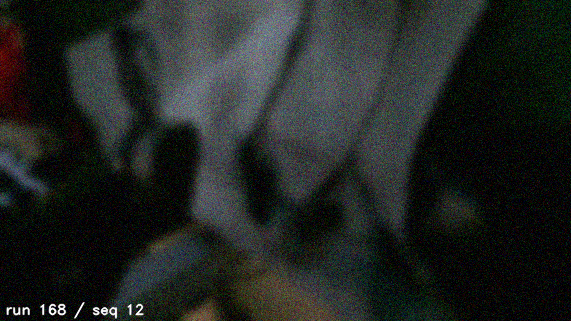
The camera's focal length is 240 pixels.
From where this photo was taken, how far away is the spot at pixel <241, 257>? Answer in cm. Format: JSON {"estimate_cm": 37.1}
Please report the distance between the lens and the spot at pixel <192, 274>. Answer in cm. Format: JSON {"estimate_cm": 31.4}
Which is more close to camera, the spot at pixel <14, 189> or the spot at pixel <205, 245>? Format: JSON {"estimate": "spot at pixel <205, 245>"}
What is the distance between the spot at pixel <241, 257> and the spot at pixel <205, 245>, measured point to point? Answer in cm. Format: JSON {"estimate_cm": 6.2}
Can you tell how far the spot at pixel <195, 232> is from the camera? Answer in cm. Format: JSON {"estimate_cm": 36.2}
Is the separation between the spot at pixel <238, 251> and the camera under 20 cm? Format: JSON {"estimate": false}
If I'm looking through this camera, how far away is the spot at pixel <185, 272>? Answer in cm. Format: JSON {"estimate_cm": 30.8}
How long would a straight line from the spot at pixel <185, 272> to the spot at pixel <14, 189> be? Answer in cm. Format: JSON {"estimate_cm": 40.7}
